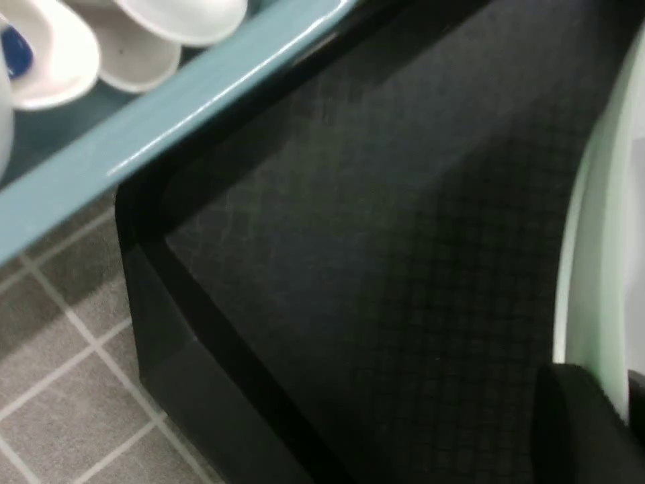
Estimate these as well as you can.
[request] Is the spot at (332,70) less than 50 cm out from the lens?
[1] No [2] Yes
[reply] 2
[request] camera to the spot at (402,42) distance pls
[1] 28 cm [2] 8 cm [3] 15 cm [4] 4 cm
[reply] 1
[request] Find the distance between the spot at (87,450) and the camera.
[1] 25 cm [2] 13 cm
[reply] 1
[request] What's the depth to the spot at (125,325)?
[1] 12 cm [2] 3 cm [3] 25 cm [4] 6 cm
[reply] 3
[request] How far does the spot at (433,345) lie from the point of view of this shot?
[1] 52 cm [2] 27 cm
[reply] 2
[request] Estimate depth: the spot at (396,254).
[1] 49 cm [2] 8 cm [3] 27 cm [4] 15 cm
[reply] 3
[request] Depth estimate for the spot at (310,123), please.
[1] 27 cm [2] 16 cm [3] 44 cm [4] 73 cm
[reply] 1
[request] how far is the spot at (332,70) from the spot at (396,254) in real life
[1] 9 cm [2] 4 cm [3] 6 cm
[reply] 1
